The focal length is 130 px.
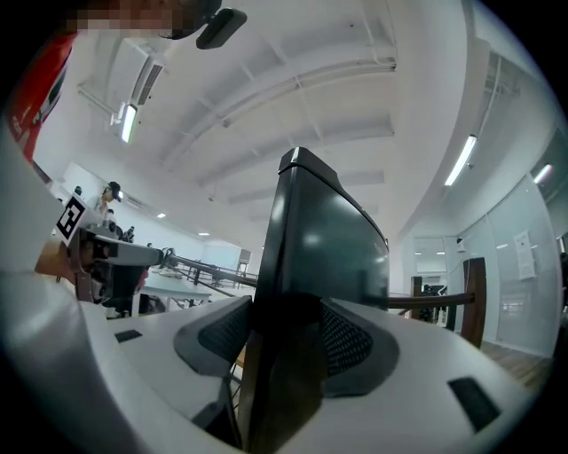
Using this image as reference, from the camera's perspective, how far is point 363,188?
349.3 cm

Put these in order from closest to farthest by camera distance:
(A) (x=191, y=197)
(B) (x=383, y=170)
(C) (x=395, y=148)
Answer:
(C) (x=395, y=148), (B) (x=383, y=170), (A) (x=191, y=197)

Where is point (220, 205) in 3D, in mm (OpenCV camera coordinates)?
(-2750, -1007, 5439)

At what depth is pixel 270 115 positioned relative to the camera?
6.854 feet

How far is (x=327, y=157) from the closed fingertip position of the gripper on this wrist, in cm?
345.0

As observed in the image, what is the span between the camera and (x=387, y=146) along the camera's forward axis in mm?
2164

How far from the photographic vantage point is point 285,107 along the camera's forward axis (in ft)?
6.28

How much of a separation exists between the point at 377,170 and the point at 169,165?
5978 mm

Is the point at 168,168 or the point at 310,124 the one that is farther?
the point at 168,168

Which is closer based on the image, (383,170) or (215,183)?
(383,170)

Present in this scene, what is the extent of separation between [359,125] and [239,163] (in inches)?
119.32

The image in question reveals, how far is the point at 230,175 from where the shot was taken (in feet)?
11.78

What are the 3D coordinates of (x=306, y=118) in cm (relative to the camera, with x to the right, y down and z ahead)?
(41.6, -204.9, 206.4)

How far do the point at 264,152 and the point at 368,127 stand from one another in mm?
2313

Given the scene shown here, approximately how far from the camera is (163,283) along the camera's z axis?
1.09m

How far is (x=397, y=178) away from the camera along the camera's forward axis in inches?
82.40

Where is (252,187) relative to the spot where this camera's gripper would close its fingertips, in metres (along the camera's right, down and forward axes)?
(-1.102, -1.490, 4.410)

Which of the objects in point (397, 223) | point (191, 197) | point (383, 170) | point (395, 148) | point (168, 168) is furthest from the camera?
point (191, 197)

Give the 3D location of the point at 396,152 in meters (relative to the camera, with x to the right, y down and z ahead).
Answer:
(2.110, -1.427, 1.892)

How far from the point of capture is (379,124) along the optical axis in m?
1.81

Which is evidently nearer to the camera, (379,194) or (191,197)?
(379,194)

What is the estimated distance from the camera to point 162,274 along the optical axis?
4.672 ft

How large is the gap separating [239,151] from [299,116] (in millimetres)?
1694

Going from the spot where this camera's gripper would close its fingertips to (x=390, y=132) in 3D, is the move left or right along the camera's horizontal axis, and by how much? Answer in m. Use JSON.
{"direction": "right", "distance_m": 1.966}

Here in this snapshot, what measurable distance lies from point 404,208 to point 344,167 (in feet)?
5.86

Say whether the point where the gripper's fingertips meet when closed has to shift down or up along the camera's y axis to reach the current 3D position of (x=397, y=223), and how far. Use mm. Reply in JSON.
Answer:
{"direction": "up", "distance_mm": 170}

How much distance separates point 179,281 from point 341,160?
3932mm
